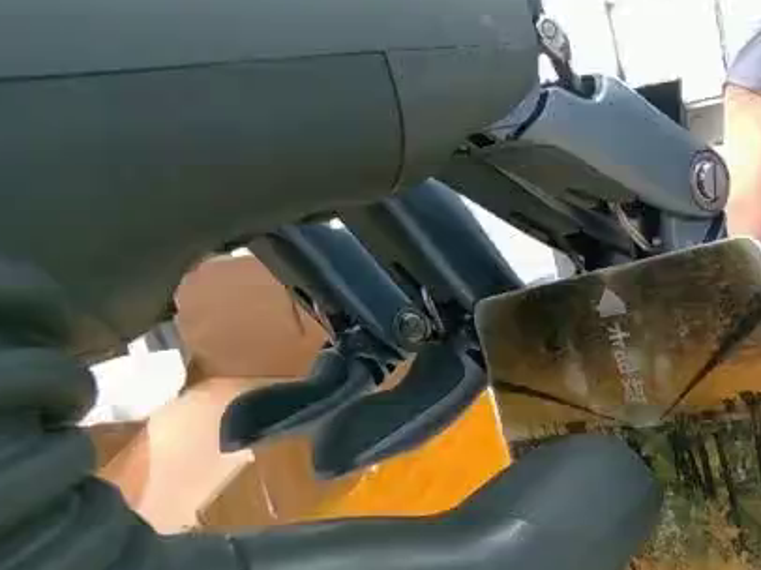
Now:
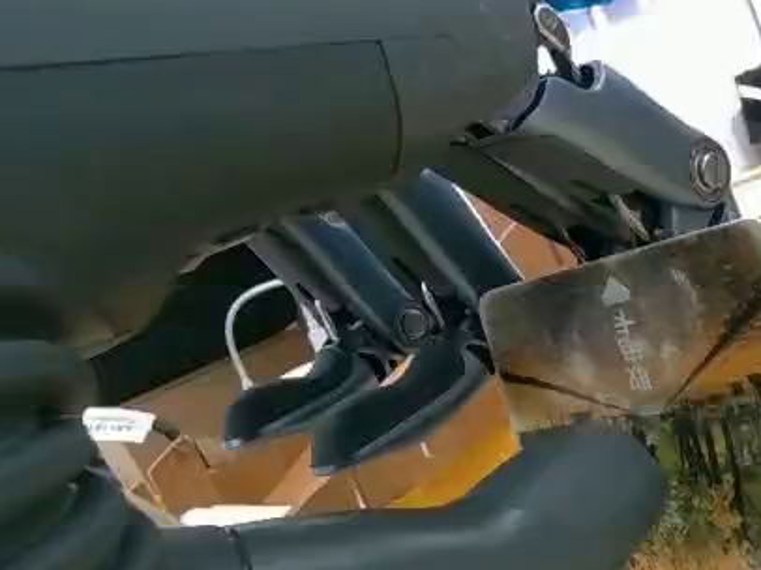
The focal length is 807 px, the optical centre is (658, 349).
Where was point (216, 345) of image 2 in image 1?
out of view
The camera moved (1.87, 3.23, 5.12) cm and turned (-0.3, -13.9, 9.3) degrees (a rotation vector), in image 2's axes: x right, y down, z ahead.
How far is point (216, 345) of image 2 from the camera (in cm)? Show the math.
Match in image 1: out of view, so can't triangulate
Depth ≈ 74.2 cm
